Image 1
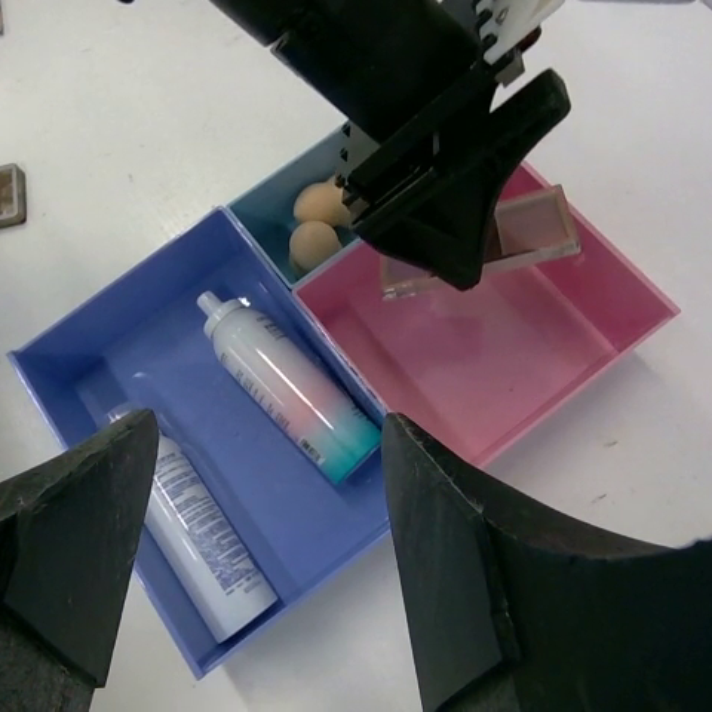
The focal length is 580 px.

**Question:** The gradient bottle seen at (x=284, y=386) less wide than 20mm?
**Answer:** No

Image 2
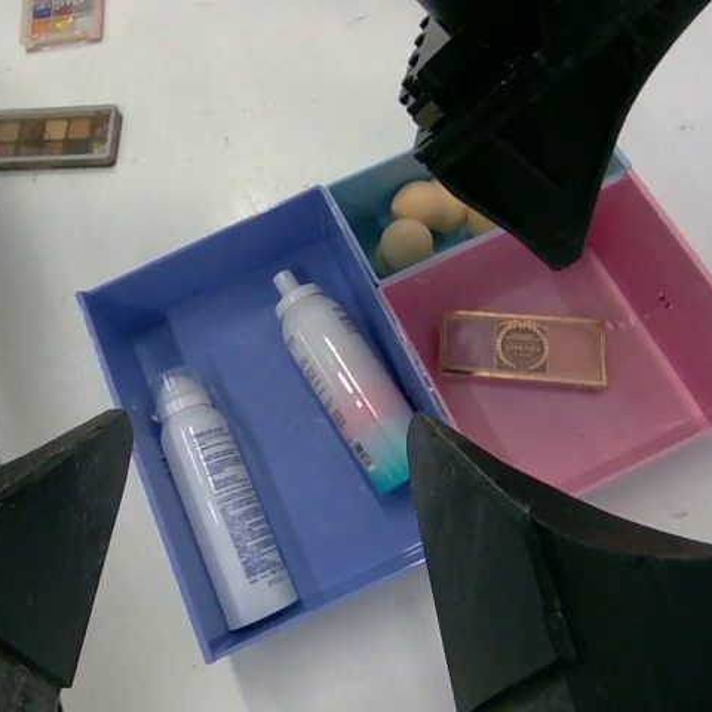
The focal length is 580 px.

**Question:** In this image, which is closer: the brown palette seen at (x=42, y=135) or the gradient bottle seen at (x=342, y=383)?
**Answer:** The gradient bottle

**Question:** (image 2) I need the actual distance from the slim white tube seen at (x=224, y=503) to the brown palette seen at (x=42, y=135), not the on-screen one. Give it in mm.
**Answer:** 344mm

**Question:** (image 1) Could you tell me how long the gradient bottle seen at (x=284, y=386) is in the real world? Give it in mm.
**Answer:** 155mm

